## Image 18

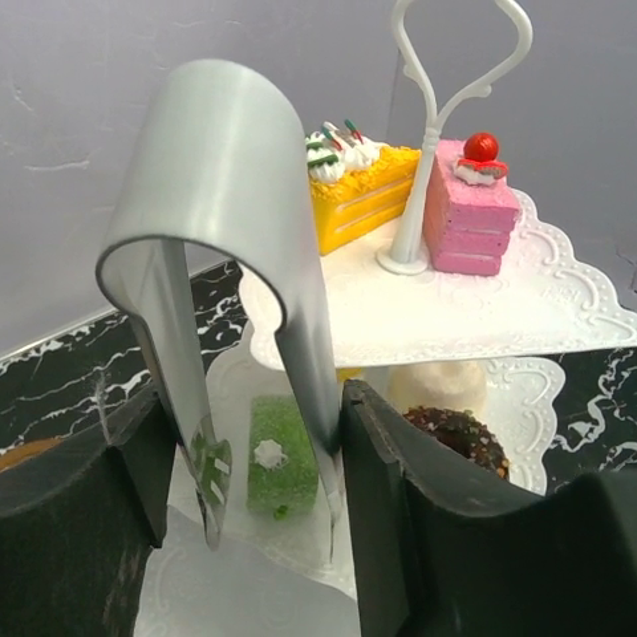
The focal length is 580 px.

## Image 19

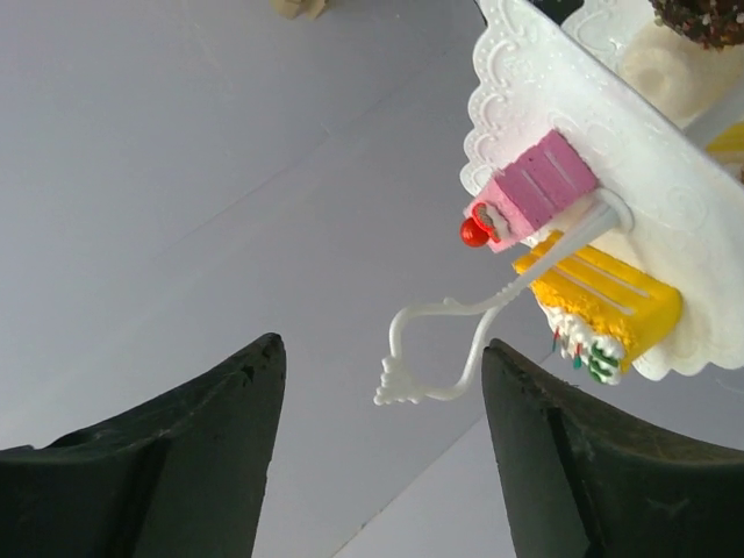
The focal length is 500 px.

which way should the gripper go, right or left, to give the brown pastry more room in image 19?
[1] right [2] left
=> 2
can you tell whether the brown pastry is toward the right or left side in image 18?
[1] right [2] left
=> 1
